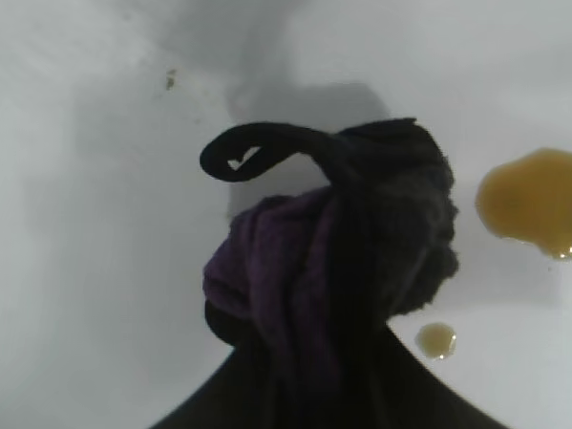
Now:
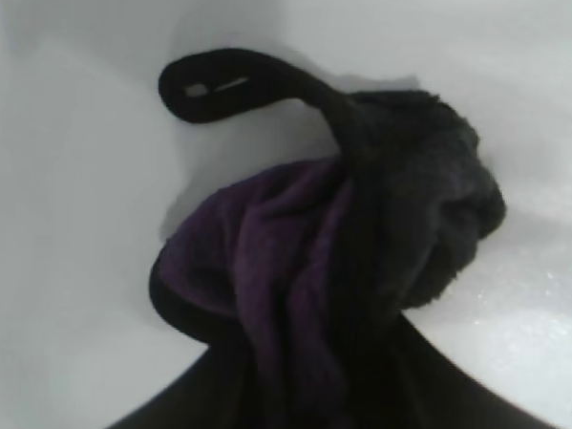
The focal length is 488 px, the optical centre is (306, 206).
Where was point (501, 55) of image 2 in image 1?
out of view
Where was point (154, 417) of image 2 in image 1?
on the gripper
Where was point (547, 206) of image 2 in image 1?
out of view
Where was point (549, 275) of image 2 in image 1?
out of view
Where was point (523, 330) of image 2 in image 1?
out of view
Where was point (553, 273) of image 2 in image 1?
out of view
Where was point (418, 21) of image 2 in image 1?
out of view
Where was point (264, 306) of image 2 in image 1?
on the gripper
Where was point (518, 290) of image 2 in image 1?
out of view
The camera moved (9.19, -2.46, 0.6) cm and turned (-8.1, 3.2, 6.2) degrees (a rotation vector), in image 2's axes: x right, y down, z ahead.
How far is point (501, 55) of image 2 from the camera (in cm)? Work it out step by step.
Match in image 1: out of view, so can't triangulate
Depth ≈ 11.8 cm
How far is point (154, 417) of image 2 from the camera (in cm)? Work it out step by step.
Match in image 1: it moves with the camera, so can't triangulate
Depth ≈ 7.0 cm
